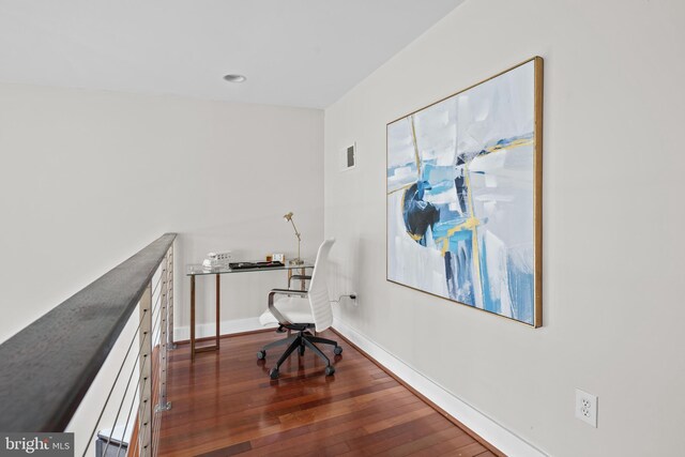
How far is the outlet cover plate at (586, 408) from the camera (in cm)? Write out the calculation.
Edges: (576, 389), (596, 427)
Actual size ≈ 17.5 cm
Size in the image = √((596 − 576)² + (427 − 389)²) = 43 px
Focal length ≈ 360 px
Depth = focal length × actual size / size in the image = 360 × 17.5 / 43 = 146.5 cm
